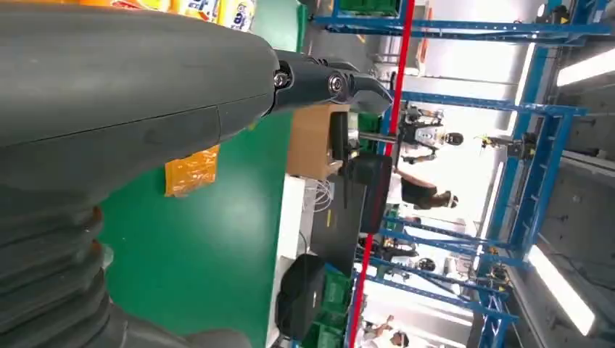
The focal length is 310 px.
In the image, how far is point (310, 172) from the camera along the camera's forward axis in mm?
802

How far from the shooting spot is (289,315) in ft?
3.061

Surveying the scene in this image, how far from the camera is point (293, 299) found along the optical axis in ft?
3.028

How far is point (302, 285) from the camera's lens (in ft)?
3.061

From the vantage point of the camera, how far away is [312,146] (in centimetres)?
78.6
